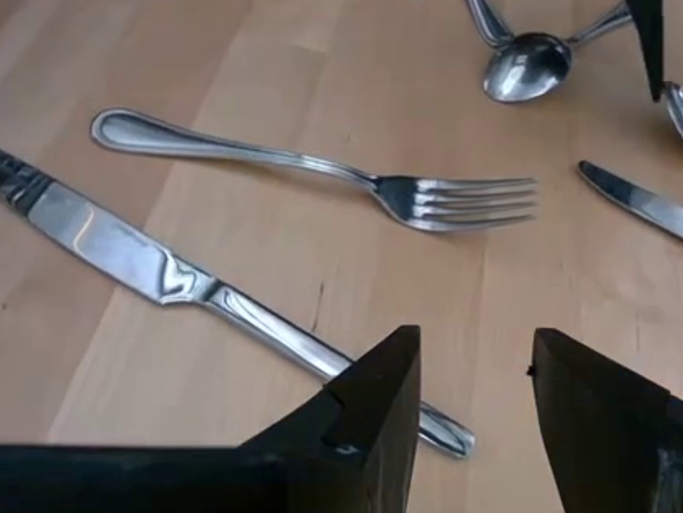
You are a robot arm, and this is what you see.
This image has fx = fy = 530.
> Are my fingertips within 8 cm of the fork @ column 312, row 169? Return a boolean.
False
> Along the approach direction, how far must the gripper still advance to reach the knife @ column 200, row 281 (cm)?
8.7 cm
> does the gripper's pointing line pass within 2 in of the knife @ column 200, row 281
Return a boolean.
False
